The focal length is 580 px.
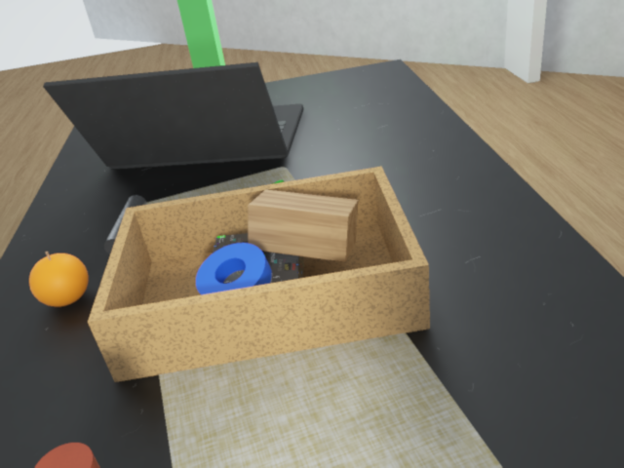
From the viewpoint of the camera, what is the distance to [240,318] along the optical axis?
0.51 meters

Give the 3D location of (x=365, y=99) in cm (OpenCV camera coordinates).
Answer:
(9.9, -25.0, 107.1)

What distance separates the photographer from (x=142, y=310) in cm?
50.1

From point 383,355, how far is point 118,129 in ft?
1.83

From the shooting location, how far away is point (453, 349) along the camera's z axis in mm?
519

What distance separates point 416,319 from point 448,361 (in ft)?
0.16

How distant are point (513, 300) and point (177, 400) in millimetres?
330

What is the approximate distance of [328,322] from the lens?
526 millimetres

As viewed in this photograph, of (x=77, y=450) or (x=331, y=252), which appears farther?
(x=331, y=252)

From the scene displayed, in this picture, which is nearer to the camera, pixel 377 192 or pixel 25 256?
pixel 377 192

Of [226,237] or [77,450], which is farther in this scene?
[226,237]

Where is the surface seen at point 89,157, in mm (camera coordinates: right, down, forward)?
(-390, -134, 1008)

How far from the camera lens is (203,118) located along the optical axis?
83.0cm

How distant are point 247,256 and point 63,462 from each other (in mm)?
297

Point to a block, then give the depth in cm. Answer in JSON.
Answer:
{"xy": [303, 224], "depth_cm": 58.4}

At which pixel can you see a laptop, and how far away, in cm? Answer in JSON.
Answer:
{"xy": [178, 116], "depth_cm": 82.9}

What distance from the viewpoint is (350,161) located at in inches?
34.02

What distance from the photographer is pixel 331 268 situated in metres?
0.64

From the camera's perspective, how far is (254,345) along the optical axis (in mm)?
532
